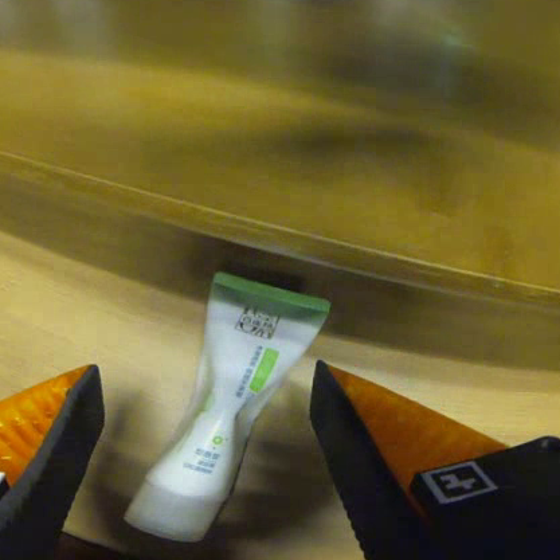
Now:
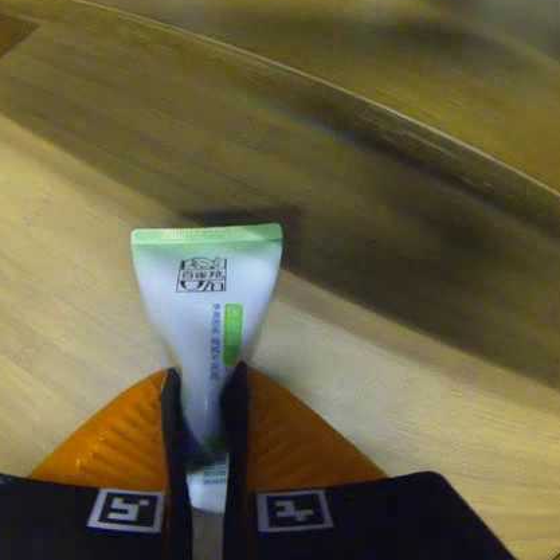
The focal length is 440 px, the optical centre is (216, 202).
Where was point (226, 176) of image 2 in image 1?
[159, 239]
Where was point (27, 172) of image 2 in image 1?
out of view
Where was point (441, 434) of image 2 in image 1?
hidden
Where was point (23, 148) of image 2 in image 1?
out of view
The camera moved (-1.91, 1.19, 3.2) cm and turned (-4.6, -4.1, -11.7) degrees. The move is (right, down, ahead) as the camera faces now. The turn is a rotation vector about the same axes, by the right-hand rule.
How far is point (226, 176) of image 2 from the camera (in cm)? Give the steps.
Same point in image 1: (159, 239)
Lens distortion: too large to triangulate
Depth ≈ 19.3 cm
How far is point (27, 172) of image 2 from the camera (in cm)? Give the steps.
Same point in image 1: out of view, so can't triangulate
Depth ≈ 19.6 cm
